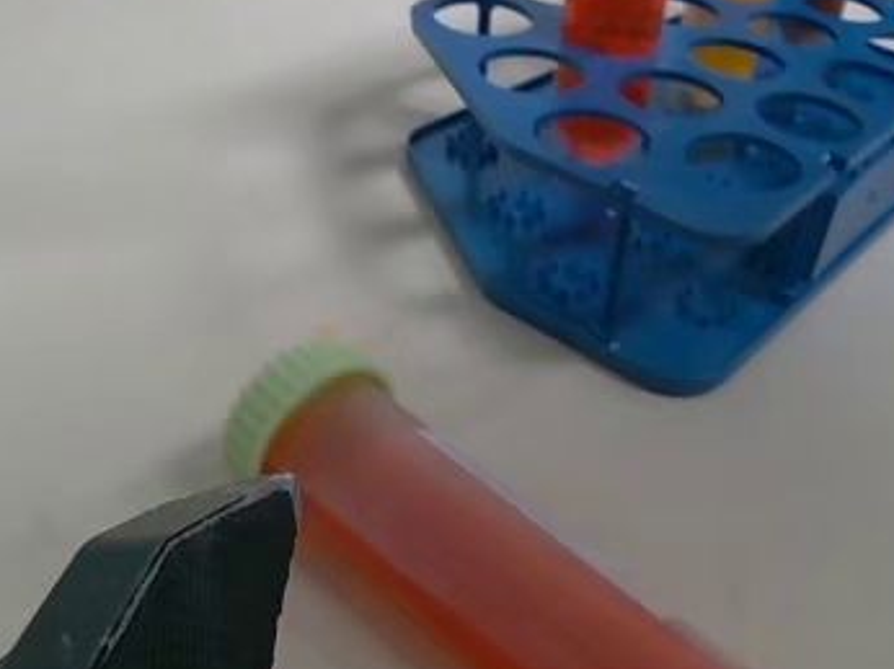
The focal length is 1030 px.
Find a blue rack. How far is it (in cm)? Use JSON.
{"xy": [652, 210], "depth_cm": 21.7}
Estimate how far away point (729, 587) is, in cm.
19.3
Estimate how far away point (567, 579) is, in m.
0.164
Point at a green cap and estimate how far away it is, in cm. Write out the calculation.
Location: (313, 365)
Endpoints: (225, 444), (361, 354)
Size in pixels = √((361 − 225)² + (444 − 354)²) = 163 px
Real size ≈ 3.0 cm
Depth = focal length × real size ÷ size in pixels = 1030 × 3.0 ÷ 163 = 19.0 cm
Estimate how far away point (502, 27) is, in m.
0.347
